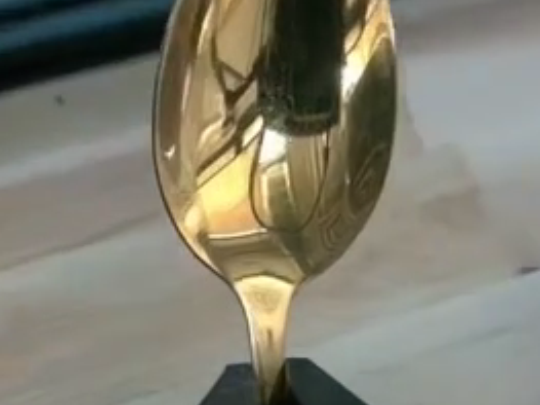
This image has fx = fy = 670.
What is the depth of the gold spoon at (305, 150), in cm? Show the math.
True size ≈ 3.9 cm
Endpoints: (152, 150), (391, 150)
Size in the image = 391 - 152 = 239 px
Depth = focal length * true size / size in the image = 670 * 3.9 / 239 = 10.9 cm
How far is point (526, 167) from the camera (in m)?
0.181
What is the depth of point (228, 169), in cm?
10.5
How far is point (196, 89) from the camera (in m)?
0.104
